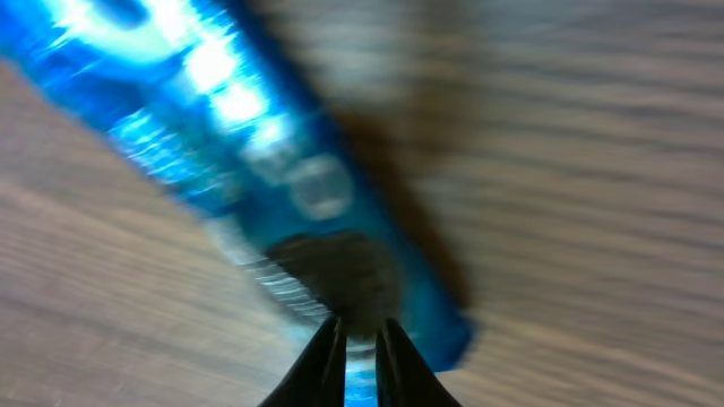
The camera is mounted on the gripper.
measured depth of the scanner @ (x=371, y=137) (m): No scanner visible.
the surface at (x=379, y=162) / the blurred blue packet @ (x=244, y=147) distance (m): 0.04
